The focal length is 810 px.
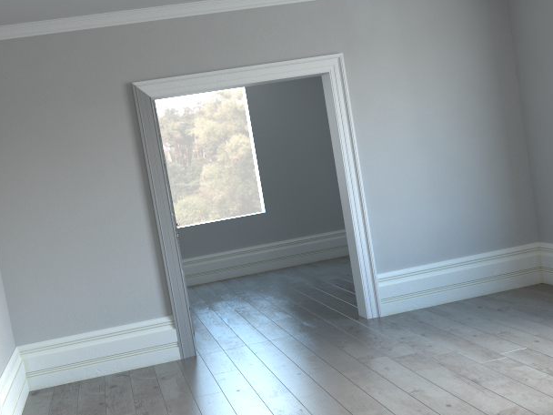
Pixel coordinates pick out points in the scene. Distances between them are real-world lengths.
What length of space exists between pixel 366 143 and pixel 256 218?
4.11 meters

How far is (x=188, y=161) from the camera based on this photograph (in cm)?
1277

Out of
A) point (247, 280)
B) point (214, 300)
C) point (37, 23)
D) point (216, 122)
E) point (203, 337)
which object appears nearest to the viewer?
point (37, 23)

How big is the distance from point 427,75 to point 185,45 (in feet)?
6.67

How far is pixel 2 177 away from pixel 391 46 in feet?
10.8

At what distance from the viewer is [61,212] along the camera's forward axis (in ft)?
20.3

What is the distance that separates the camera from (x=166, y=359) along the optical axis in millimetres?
6349

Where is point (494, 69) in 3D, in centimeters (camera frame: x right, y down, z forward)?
(186, -117, 694)

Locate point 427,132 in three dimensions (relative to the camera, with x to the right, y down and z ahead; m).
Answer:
(1.27, -0.63, 6.82)

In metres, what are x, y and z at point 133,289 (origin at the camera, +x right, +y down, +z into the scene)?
(-1.13, 0.65, 6.32)

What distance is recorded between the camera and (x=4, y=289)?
6.10m

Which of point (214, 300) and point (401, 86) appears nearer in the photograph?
point (401, 86)

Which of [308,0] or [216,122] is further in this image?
[216,122]

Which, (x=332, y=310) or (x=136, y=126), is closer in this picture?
(x=136, y=126)

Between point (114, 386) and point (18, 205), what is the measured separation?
5.10 feet

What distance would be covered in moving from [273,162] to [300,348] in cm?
486

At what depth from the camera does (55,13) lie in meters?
5.88

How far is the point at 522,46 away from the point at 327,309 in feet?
9.33

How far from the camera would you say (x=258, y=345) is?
6.42m

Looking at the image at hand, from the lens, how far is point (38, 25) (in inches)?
239

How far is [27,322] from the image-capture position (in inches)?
242

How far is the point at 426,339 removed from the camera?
18.8 ft

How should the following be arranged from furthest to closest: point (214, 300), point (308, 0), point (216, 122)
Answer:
point (216, 122), point (214, 300), point (308, 0)
